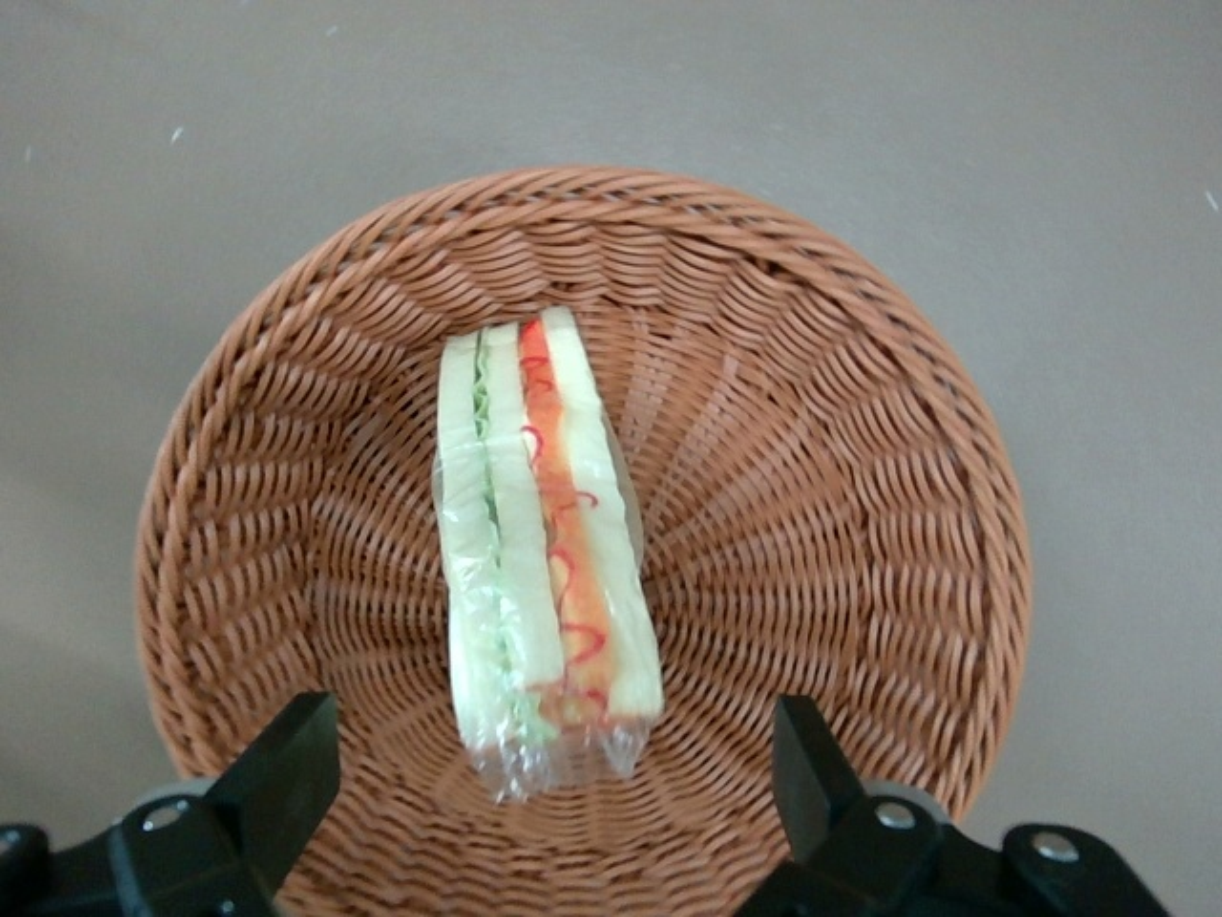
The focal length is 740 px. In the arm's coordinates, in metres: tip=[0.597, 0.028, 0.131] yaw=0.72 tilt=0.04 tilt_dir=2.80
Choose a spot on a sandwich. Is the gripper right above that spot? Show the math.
Sandwich: pixel (541, 553)
Spot straight below the gripper: (563, 694)
Error right in the image ~ -0.007 m
Error up in the image ~ 0.028 m
Image right, in the arm's axes = (cos(yaw), sin(yaw)) = (cos(0.72), sin(0.72)) = (0.752, 0.659)
Image up, in the arm's axes = (-sin(yaw), cos(yaw)) = (-0.659, 0.752)
Move = error right * image right + error up * image up = -0.007 * (0.752, 0.659) + 0.028 * (-0.659, 0.752) = (-0.024, 0.016) m
New position = tip + move = (0.597, 0.028) + (-0.024, 0.016) = (0.573, 0.044) m
Length of the move = sqrt((-0.024)**2 + 0.016**2) = 0.029 m
Lined up (within 0.02 m)? 0.029 >= 0.02, so no
